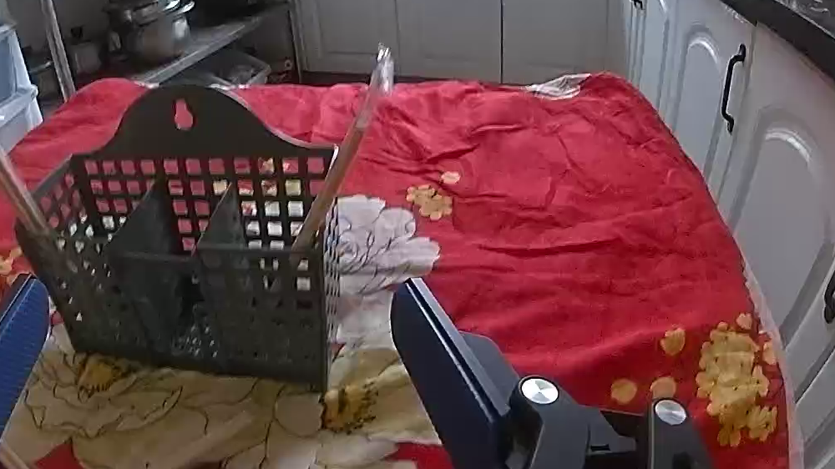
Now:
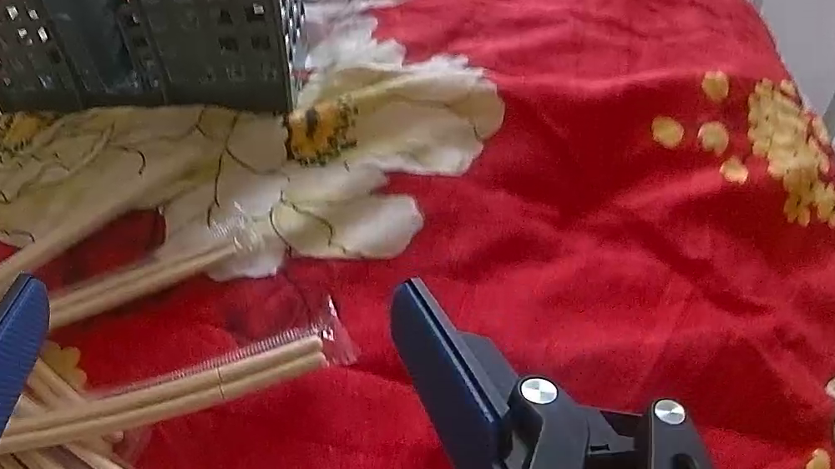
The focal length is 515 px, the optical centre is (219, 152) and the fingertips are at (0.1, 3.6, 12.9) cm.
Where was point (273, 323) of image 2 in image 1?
out of view
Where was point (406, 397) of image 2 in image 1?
out of view
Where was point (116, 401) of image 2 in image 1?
out of view
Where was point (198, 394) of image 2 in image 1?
out of view
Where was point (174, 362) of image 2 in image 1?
out of view
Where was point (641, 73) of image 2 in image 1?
[612, 339]
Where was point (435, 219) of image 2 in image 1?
out of view
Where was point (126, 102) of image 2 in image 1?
[191, 367]
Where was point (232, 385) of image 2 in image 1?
out of view
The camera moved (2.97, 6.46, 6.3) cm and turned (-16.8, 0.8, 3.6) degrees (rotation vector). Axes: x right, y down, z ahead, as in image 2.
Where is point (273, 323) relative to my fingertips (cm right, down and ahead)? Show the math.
Match in image 1: out of view, so can't triangulate
Depth by eye ≈ 16.3 cm
Right of the camera ≈ 1.8 cm
Down from the camera ≈ 5.7 cm
From the fingertips = (right, down, depth) - fingertips = (1.8, 5.7, 16.3) - (0.1, 3.6, 12.9) = (1.7, 2.1, 3.4) cm
Between the fingers? no
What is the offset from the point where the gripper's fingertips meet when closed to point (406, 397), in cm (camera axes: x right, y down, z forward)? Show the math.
Match in image 1: out of view, so can't triangulate
Depth by eye ≈ 13.2 cm
Right of the camera ≈ 5.5 cm
Down from the camera ≈ 7.3 cm
From the fingertips = (right, down, depth) - fingertips = (5.5, 7.3, 13.2) - (0.1, 3.6, 12.9) = (5.4, 3.7, 0.3) cm
Between the fingers? no
